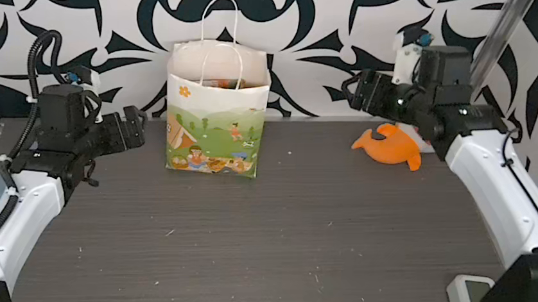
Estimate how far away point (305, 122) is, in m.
1.256
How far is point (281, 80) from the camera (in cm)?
119.1
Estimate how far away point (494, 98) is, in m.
1.121
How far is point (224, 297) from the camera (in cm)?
93.7
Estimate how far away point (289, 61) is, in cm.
115.3
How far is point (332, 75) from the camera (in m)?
1.184
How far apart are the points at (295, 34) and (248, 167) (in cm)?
32.0
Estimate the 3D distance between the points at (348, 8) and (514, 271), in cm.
71.7
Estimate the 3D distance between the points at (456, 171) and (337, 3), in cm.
55.6
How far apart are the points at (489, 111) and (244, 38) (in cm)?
58.9
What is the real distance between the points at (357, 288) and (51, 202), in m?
0.632
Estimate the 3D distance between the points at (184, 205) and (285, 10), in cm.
48.1
